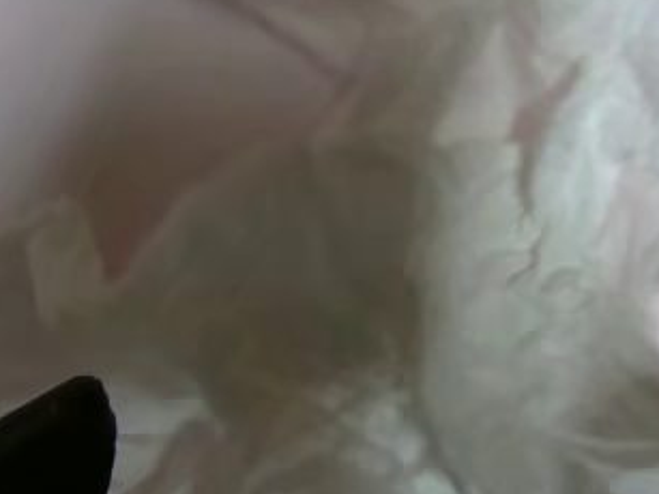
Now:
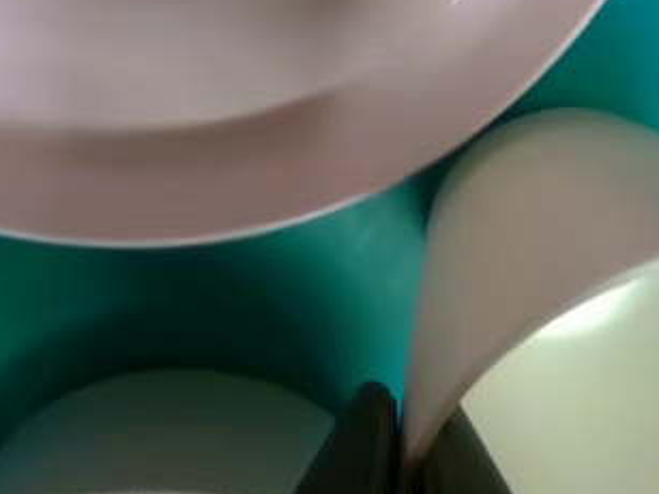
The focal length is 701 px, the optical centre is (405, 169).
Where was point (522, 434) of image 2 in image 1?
out of view
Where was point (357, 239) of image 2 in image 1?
out of view
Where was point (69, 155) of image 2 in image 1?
out of view
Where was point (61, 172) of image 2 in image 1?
out of view
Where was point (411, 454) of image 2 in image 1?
on the gripper
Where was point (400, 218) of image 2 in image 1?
out of view
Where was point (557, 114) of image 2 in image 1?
out of view
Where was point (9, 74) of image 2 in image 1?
out of view
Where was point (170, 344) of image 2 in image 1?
out of view
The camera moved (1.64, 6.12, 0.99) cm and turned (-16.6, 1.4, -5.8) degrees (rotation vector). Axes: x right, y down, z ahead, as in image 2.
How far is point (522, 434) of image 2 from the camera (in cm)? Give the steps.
Same point in image 1: out of view, so can't triangulate
Estimated depth ~ 14.0 cm
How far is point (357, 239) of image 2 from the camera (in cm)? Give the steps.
Same point in image 1: out of view, so can't triangulate
Estimated depth ~ 16.0 cm
